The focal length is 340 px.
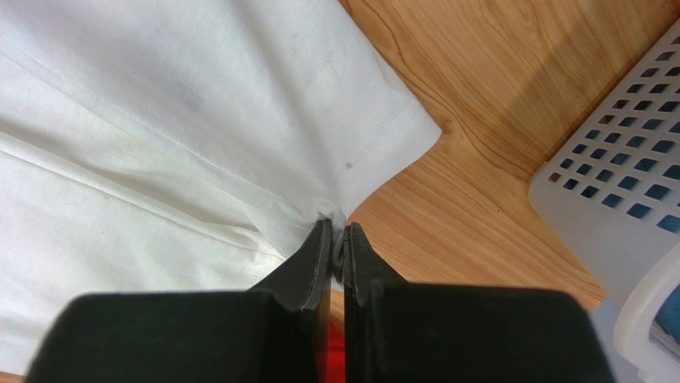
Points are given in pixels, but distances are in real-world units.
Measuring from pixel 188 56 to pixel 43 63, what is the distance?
5.3 centimetres

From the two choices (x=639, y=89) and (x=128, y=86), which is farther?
(x=639, y=89)

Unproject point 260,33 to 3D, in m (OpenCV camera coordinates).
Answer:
(-0.032, -0.068, 0.147)

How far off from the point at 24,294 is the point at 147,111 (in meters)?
0.115

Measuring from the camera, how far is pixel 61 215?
0.158 metres

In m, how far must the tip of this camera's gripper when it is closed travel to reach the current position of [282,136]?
0.052

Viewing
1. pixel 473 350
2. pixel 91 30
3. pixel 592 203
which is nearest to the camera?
pixel 473 350

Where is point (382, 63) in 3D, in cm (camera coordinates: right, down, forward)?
(2.2, -6.1, 16.4)

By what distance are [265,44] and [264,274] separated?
0.123m

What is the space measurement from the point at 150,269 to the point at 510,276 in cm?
25.1

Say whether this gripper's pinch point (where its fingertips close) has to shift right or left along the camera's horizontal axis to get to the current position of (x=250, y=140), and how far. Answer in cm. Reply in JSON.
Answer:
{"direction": "left", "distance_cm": 4.0}

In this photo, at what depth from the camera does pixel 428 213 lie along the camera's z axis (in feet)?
0.710

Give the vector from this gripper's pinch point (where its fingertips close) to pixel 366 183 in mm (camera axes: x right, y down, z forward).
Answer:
(18, -21, 39)

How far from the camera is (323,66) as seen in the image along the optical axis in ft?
0.521

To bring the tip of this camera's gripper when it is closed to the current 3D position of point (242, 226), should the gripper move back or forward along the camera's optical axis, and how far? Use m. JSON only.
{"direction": "forward", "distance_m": 0.035}

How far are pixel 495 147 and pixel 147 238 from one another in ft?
0.665

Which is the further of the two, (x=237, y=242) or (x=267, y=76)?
(x=237, y=242)

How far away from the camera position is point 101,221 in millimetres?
164

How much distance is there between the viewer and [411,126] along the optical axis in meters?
0.178

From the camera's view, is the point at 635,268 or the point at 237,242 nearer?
the point at 635,268

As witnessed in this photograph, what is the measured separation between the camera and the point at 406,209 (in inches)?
8.28

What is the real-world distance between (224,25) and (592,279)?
347 millimetres

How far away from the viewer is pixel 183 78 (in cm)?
14.8

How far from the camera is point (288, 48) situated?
0.153 m

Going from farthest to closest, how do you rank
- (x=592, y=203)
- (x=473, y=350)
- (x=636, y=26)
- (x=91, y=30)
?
(x=636, y=26), (x=592, y=203), (x=91, y=30), (x=473, y=350)

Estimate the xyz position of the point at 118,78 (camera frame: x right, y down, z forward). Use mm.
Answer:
(-90, -46, 141)

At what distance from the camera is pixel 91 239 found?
166 millimetres
